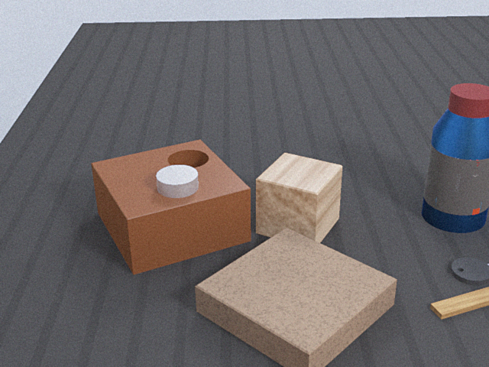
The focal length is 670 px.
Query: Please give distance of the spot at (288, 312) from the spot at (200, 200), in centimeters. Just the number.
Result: 10.3
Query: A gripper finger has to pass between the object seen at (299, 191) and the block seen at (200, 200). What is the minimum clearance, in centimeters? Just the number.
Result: 0.7
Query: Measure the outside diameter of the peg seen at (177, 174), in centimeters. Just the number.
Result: 2.7
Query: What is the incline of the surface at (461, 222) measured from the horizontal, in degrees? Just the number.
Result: 90
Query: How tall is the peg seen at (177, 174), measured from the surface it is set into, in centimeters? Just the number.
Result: 1.0
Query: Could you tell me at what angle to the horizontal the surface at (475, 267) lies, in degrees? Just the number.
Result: 0
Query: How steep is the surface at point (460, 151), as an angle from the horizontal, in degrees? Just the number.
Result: 90
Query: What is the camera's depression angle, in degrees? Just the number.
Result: 29
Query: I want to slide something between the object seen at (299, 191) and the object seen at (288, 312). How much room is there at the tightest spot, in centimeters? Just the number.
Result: 1.0
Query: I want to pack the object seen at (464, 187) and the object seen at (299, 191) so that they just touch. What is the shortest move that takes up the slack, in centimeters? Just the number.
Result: 6.2
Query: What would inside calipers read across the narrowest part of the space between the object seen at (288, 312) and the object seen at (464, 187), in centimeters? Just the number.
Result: 9.5
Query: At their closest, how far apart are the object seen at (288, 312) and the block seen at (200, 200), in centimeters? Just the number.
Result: 2.7
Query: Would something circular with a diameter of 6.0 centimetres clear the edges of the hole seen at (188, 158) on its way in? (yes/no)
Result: no
